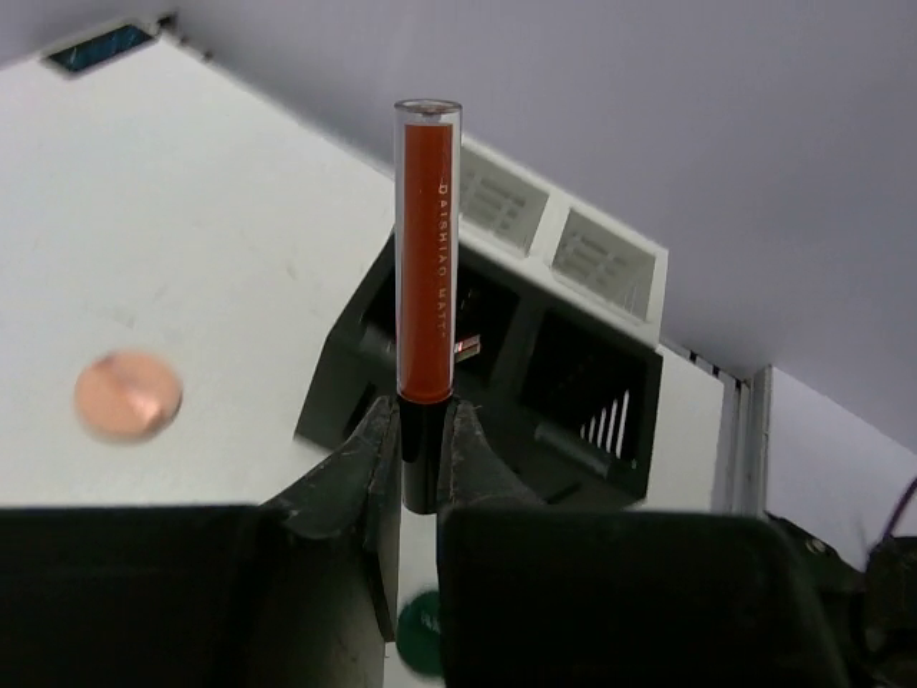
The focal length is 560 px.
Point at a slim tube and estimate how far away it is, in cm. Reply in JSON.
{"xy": [427, 125], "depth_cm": 10.6}
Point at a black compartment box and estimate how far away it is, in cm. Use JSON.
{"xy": [562, 387], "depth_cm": 38.4}
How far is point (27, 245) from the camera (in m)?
0.384
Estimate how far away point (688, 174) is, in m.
0.507
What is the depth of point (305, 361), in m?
0.416
